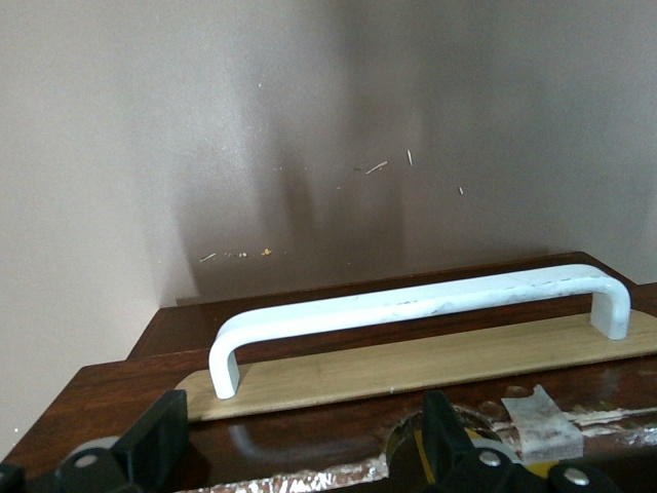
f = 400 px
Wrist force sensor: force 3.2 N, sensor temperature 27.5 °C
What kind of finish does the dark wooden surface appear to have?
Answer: The dark wooden surface has a glossy finish that reflects light.
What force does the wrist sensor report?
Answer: 3.2 N
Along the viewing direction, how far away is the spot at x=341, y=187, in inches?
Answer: Relative to the camera, the spot at x=341, y=187 sits at a depth of 11.3 inches.
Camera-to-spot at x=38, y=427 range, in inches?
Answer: The spot at x=38, y=427 has a depth from the camera of 6.9 inches.
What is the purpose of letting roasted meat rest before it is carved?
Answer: Resting allows the juices to redistribute, so that the meat remains moist when carved.
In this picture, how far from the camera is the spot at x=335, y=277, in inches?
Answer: By my estimate, the spot at x=335, y=277 is 12.4 inches from the camera.
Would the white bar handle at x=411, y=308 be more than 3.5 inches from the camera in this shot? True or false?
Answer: True.
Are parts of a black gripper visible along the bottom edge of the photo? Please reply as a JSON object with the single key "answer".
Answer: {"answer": "yes"}
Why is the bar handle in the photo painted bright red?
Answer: The bar handle is not red; it is white.
